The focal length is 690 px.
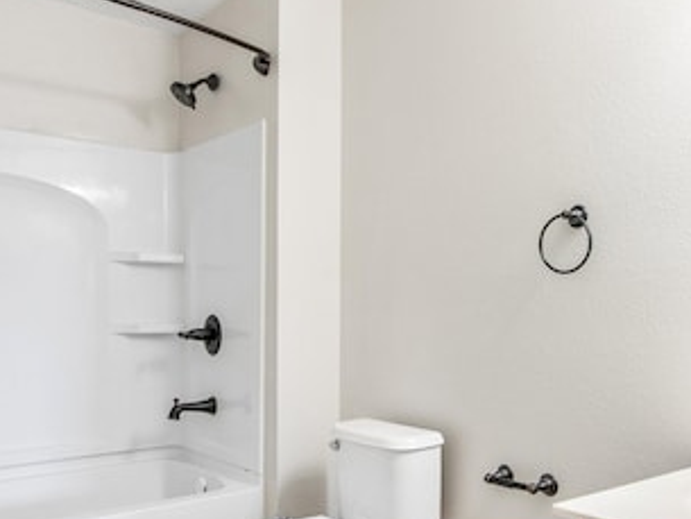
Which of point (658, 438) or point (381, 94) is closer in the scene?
point (658, 438)

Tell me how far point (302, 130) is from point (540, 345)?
131cm

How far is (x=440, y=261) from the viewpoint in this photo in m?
2.31

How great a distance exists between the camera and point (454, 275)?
7.38 ft

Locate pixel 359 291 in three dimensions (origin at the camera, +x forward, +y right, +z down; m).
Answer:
(2.68, 0.06, 0.13)

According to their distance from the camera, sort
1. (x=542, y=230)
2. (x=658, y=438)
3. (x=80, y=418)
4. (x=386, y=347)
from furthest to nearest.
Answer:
1. (x=80, y=418)
2. (x=386, y=347)
3. (x=542, y=230)
4. (x=658, y=438)

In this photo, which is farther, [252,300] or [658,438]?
[252,300]

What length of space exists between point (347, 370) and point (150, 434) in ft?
3.82

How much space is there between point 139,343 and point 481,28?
82.8 inches

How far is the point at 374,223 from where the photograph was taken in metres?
2.61

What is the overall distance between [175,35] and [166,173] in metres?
0.69

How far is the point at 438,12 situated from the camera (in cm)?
238

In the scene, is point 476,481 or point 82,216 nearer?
point 476,481

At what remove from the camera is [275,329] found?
8.62 ft

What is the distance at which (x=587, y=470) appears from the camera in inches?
69.8

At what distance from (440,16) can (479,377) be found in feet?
3.99

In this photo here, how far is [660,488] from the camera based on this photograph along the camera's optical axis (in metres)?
1.30

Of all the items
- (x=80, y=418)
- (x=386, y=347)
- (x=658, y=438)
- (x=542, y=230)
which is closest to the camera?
(x=658, y=438)

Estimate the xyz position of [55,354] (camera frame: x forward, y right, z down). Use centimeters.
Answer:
(315, -124, 43)

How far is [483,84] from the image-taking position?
2184 mm

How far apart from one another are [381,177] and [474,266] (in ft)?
1.93

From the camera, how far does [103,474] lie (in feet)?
10.3

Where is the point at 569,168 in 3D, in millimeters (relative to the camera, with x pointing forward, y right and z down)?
(1885, 633, -251)
